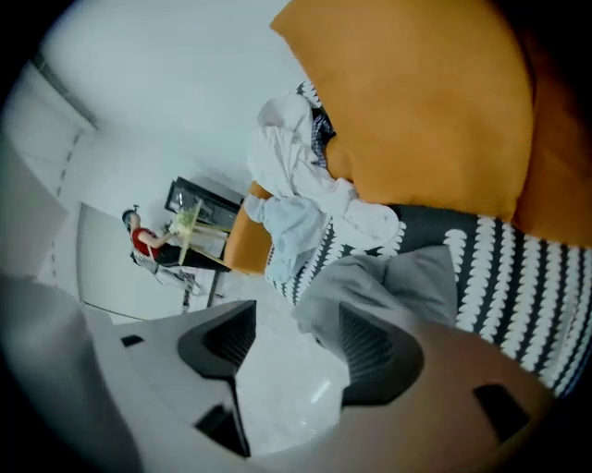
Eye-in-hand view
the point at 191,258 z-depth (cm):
140
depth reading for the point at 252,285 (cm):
129
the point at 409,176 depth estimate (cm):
18
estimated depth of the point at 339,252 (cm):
33
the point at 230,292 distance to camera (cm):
160
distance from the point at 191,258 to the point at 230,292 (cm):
64
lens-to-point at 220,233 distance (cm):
113
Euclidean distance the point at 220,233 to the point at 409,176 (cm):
126
